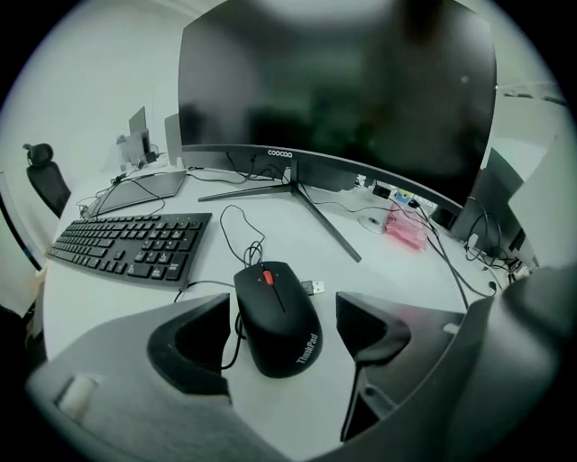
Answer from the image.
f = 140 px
Measured in 3D, the distance from the spot at pixel (198, 309) to the spot at pixel (323, 146) is 22.1 cm.
The distance from the spot at pixel (206, 128) to the spot at pixel (195, 145) is 6.7 cm.
The distance from the camera to the spot at pixel (225, 207) is 25.6 cm.
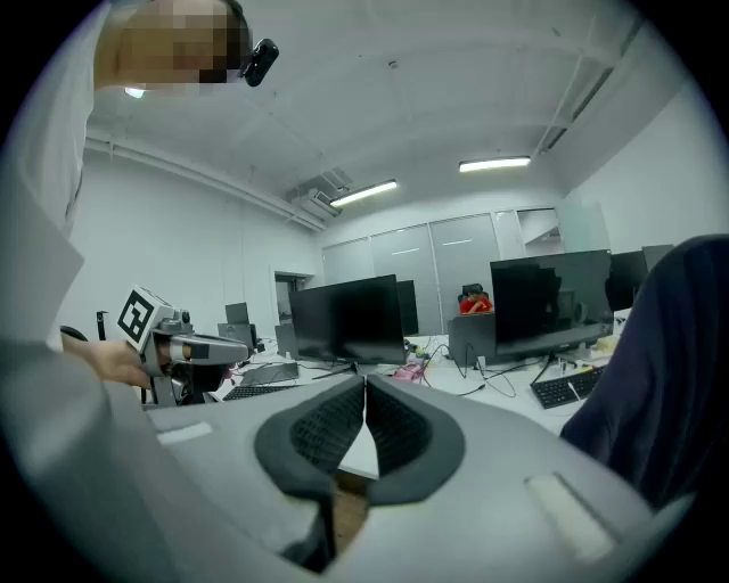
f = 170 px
Measured in 3D, the distance from the spot at pixel (221, 270) to the spot at pixel (338, 186) is 290.7 cm.
The distance from the spot at pixel (378, 400) to the spot at pixel (287, 228) is 394.6 cm.
The distance from the camera to the spot at pixel (221, 270) is 203.8 cm.
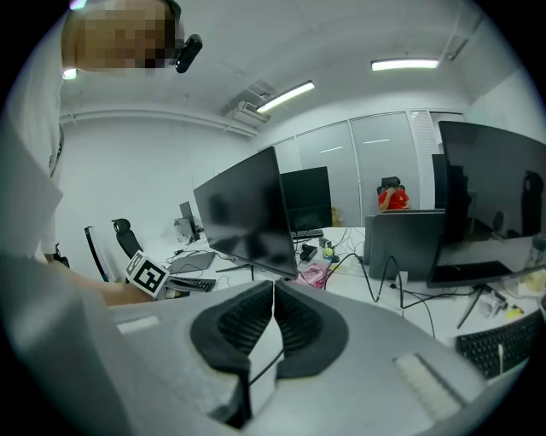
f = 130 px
Measured in 3D, the distance from the spot at pixel (194, 302) to the spot at pixel (286, 138) is 354.8 cm.
The distance from the spot at pixel (289, 151) to the spot at pixel (194, 301) is 340.0 cm.
The distance from the camera to the spot at pixel (286, 138) is 292.9 cm.
